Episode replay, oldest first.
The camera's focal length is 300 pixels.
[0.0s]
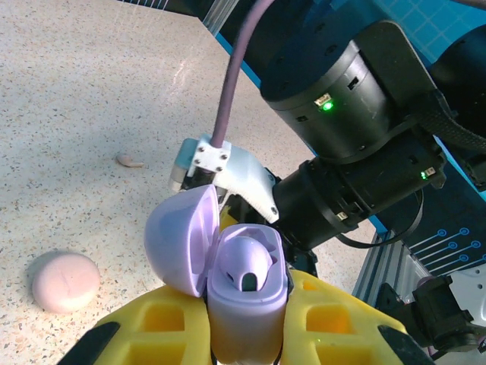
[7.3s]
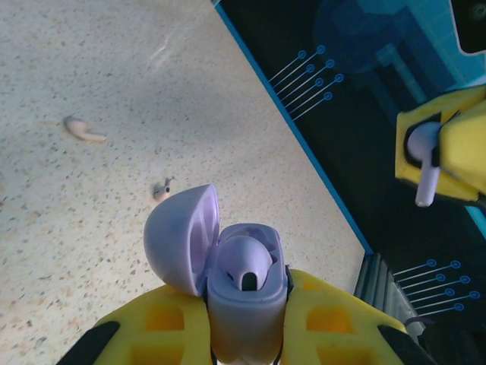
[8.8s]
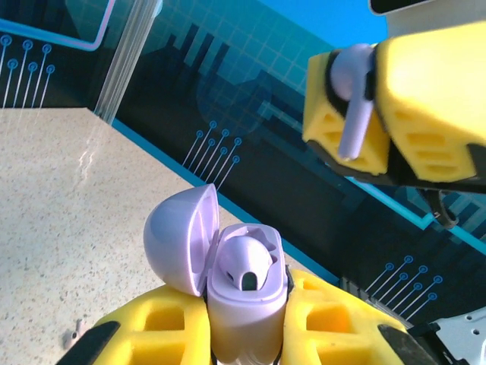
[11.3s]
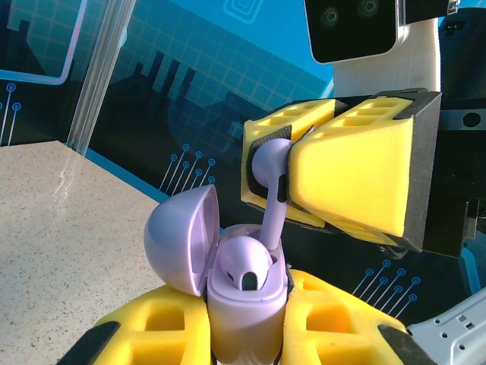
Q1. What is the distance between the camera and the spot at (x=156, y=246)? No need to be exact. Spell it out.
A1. Seven centimetres

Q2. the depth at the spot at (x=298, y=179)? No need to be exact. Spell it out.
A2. Eight centimetres

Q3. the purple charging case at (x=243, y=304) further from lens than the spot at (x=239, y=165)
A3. No

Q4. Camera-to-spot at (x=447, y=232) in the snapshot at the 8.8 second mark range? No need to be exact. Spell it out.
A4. Sixty-one centimetres

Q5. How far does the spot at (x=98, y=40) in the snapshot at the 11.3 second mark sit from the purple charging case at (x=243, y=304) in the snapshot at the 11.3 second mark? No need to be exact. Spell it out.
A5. Seventy-nine centimetres

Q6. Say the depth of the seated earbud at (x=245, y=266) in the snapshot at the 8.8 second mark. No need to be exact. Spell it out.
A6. Seven centimetres

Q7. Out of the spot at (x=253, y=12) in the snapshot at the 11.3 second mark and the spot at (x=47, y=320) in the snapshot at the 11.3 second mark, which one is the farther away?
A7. The spot at (x=253, y=12) in the snapshot at the 11.3 second mark

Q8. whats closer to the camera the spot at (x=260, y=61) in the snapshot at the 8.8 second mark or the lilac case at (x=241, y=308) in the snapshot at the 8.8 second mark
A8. The lilac case at (x=241, y=308) in the snapshot at the 8.8 second mark

